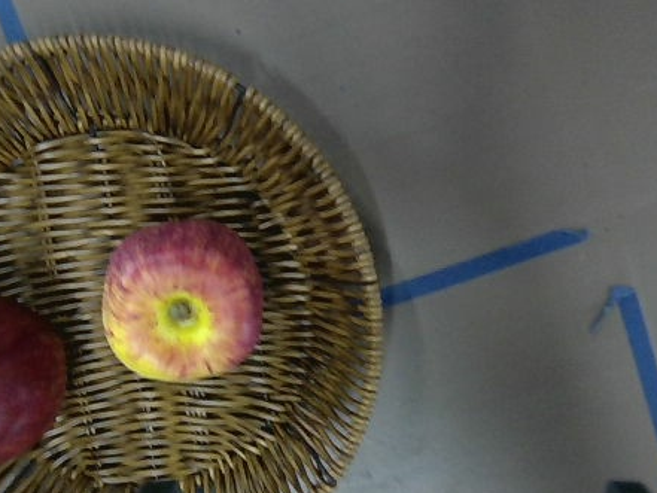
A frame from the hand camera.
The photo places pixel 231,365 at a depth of 28.3 cm.
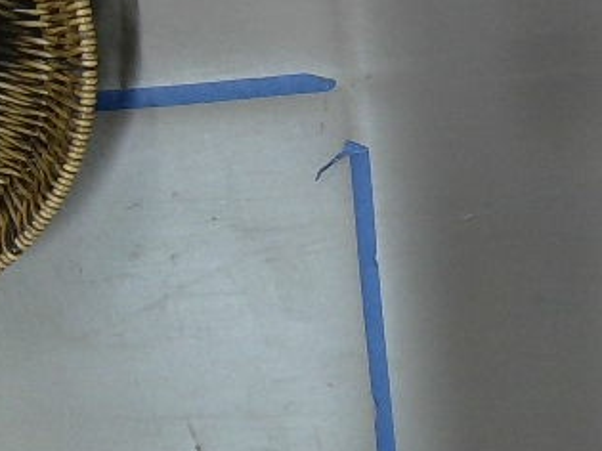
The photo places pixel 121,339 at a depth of 47.9 cm.
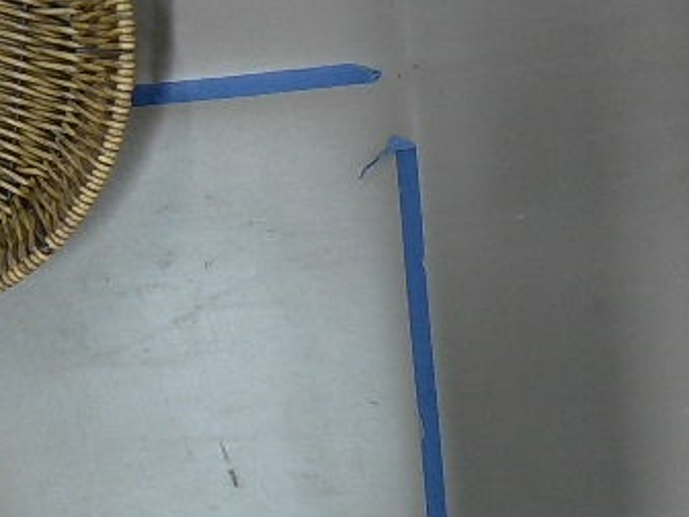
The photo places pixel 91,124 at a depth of 43.2 cm.
